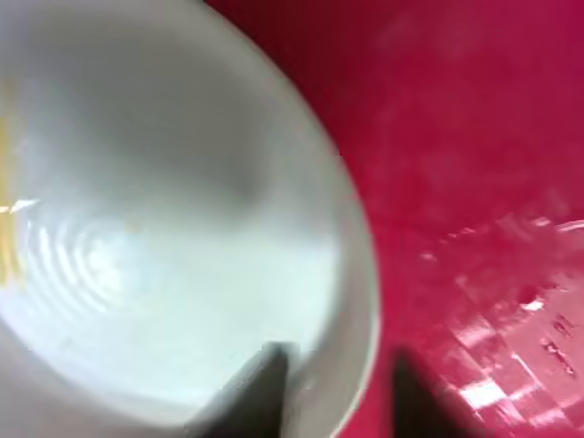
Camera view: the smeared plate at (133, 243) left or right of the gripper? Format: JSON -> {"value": "left"}
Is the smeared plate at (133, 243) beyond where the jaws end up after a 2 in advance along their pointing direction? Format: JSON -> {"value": false}
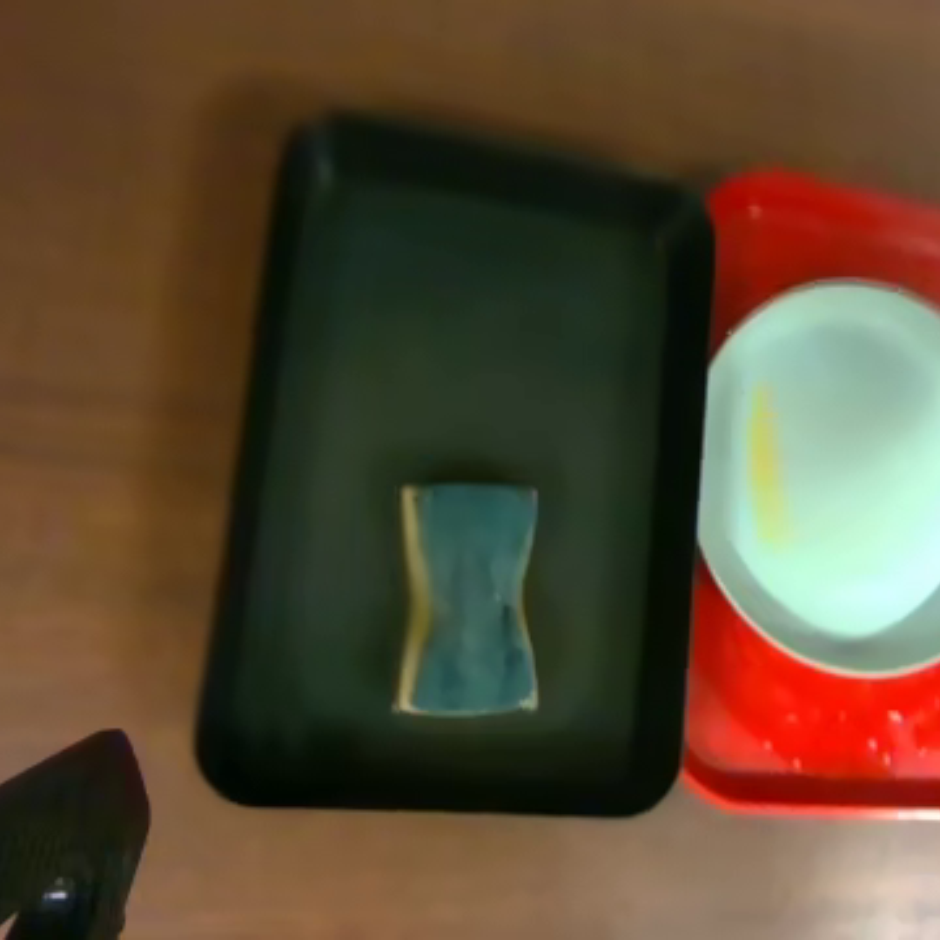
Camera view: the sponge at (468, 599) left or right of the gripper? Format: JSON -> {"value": "left"}
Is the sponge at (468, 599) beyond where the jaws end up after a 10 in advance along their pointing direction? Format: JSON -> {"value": false}
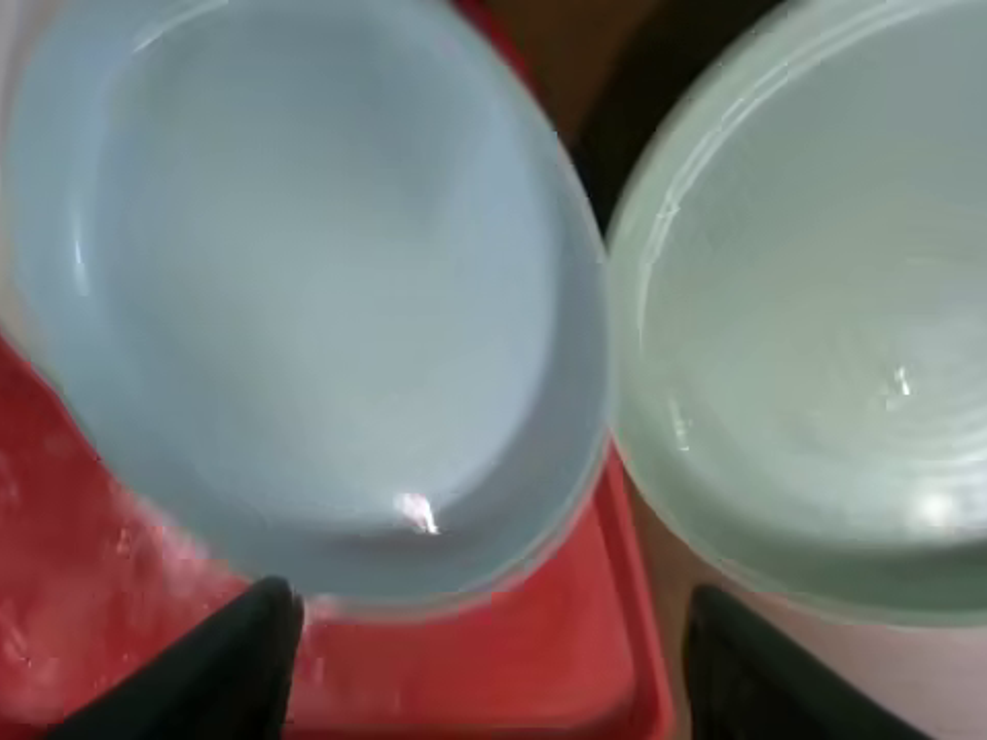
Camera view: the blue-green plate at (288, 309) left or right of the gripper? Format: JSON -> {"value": "left"}
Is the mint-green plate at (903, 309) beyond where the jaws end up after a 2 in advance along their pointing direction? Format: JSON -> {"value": true}
